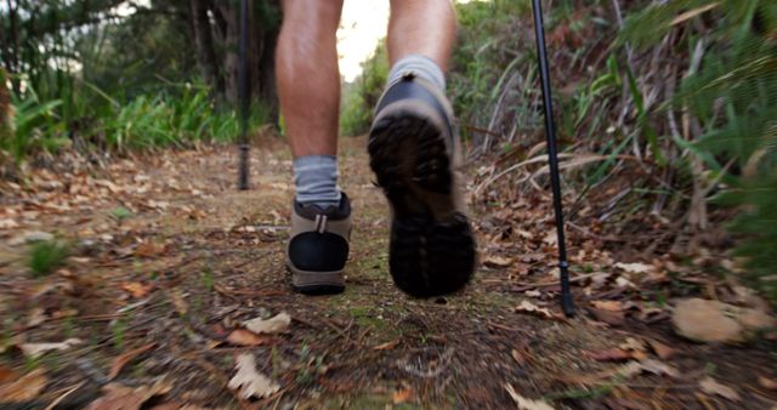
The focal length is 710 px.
For a two-finger grasp, how wide is the hiking boot at (421,189) in millimetres? Digits only. 95
How far is the hiking boot at (421,189) from where the picture was taken in millimetres? Digits only. 933
I'd like the distance from the camera to the small stone at (718,320). (Unit: millimetres) Digits only. 1051
Can you estimate how long the hiking boot at (421,189) is in millimetres? Digits only. 295
